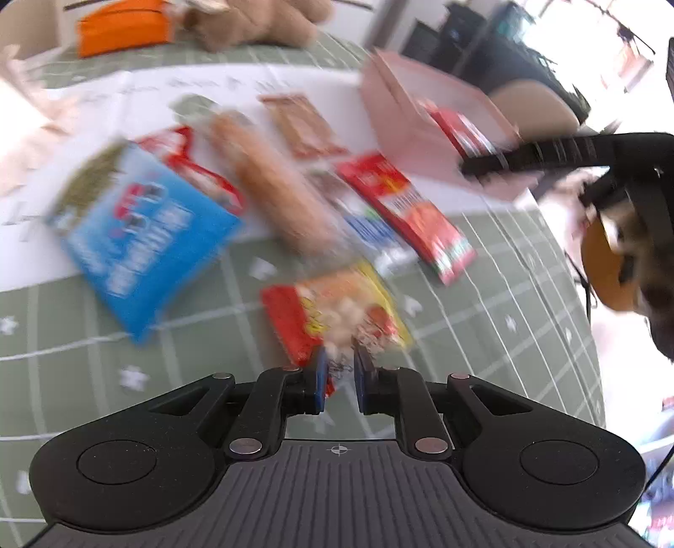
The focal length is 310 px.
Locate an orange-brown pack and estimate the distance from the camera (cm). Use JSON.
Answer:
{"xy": [274, 186], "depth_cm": 20.1}

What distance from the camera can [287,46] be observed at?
0.41 meters

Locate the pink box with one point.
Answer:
[425, 122]

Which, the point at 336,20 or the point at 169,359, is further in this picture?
the point at 336,20

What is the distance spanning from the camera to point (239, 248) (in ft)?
0.67

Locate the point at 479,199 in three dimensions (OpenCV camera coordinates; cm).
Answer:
(17.0, -9.5, 34.2)

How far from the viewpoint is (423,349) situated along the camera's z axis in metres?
0.21

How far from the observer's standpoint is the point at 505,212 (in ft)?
1.15

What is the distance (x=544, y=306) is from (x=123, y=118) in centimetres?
47.7

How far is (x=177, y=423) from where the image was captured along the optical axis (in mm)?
63

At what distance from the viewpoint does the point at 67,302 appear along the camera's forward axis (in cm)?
14.1

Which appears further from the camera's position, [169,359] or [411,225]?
[411,225]

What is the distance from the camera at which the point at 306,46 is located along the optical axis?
41.2 centimetres

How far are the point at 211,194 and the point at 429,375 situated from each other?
0.631ft

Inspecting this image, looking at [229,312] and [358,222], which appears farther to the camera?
[358,222]

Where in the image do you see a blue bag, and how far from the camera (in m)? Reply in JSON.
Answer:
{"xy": [143, 240], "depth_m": 0.153}

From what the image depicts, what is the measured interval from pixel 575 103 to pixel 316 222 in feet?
6.67

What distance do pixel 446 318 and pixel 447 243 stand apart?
0.07 m

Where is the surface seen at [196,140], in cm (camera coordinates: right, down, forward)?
(-12.3, -12.1, 23.9)

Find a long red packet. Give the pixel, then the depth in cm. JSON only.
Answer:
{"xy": [408, 211], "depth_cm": 26.4}

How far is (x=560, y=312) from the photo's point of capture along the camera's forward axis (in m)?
0.30
